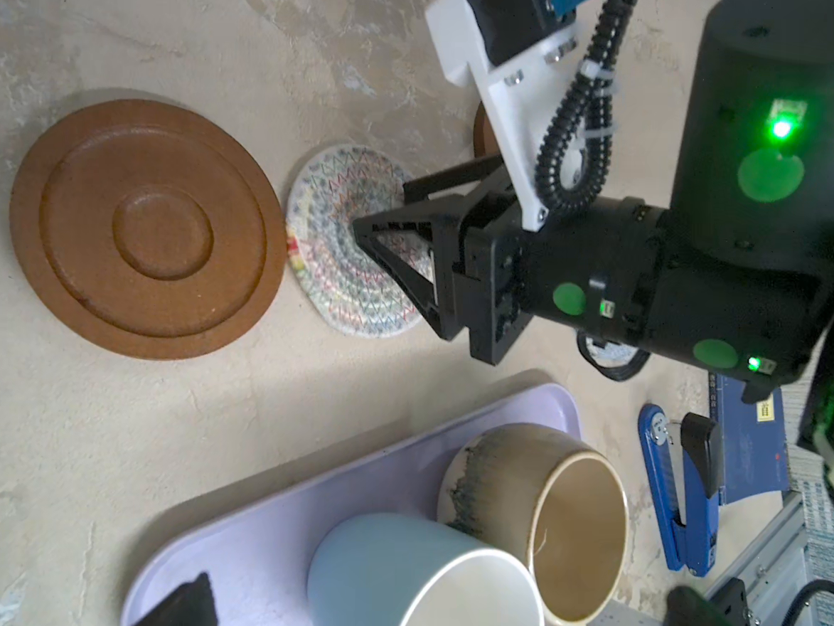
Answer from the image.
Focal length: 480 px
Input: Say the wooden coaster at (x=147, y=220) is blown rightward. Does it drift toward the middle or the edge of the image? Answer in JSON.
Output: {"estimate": "the middle"}
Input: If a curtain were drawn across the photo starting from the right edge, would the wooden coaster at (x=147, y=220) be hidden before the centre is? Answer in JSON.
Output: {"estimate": "no"}
